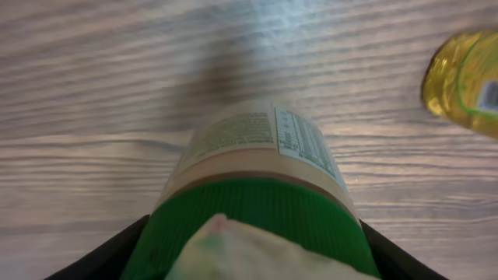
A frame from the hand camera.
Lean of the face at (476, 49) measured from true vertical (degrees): 5
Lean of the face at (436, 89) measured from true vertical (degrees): 7
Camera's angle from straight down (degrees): 18
